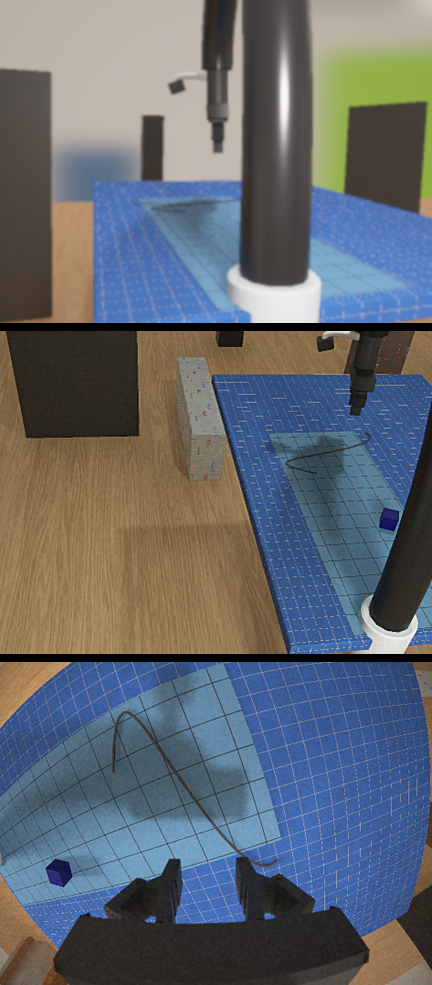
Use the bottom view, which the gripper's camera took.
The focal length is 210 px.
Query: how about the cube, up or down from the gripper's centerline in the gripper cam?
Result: Down
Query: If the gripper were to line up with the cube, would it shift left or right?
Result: Left
